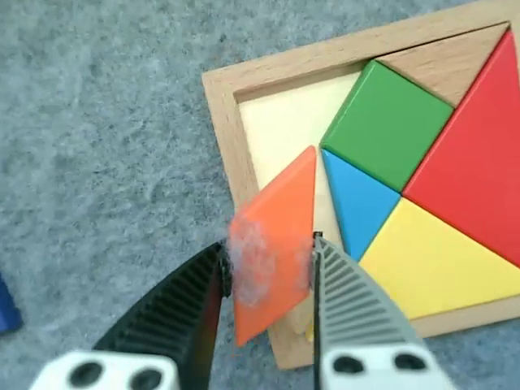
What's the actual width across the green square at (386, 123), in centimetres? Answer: Around 3.5 centimetres, I'd say.
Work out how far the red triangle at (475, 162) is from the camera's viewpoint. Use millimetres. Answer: The camera is 135 millimetres from the red triangle at (475, 162).
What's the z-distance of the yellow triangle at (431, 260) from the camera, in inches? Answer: Close to 5.5 inches.
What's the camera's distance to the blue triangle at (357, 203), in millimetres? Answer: 138 millimetres from the camera.
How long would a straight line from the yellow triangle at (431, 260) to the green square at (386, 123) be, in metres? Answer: Straight line: 0.055 metres.
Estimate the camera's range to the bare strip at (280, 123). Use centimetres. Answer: Estimated at 14.1 centimetres.
